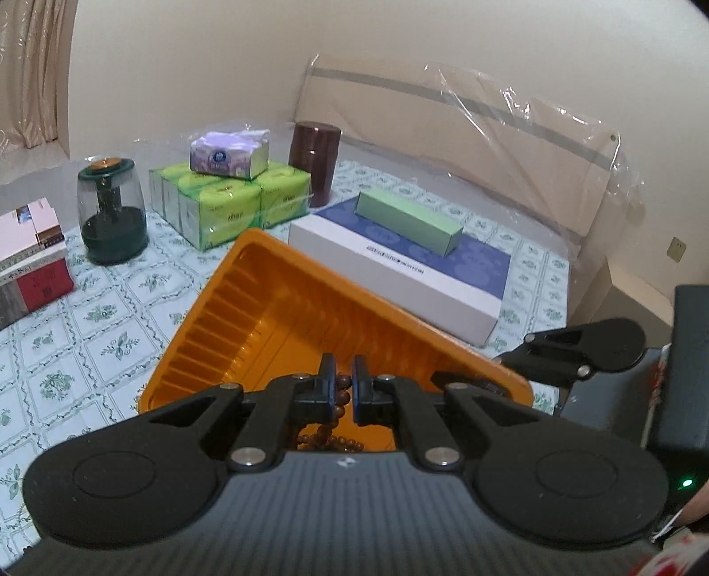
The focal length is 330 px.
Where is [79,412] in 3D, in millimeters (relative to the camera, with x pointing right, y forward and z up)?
(-281, 241, -138)

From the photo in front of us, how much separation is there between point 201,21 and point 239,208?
112.6 centimetres

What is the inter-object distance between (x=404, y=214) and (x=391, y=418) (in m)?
0.501

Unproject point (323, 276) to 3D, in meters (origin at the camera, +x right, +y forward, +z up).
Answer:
(-0.017, 0.243, 0.003)

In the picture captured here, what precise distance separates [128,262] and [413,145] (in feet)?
4.106

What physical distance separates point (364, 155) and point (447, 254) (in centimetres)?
86.5

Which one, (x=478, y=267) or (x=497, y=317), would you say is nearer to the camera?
(x=497, y=317)

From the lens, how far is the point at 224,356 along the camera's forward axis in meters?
0.301

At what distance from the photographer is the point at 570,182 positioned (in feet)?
3.319

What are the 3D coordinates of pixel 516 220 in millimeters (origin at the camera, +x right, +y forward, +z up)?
(598, 1038, 213)

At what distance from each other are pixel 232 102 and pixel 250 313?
1404 mm

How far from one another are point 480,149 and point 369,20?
893 millimetres

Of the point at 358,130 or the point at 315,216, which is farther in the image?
the point at 358,130

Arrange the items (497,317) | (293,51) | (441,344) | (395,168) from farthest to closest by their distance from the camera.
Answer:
1. (293,51)
2. (395,168)
3. (497,317)
4. (441,344)

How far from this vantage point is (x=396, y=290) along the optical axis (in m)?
0.479

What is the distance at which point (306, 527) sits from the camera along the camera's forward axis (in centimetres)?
4.2

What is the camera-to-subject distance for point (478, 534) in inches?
1.48

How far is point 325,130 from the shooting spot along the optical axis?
68.0 cm

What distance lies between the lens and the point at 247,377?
301mm

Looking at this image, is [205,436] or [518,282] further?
[518,282]

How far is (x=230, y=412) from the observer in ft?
0.265

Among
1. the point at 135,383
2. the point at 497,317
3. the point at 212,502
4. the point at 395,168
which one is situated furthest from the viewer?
the point at 395,168

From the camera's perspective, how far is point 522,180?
1128 mm
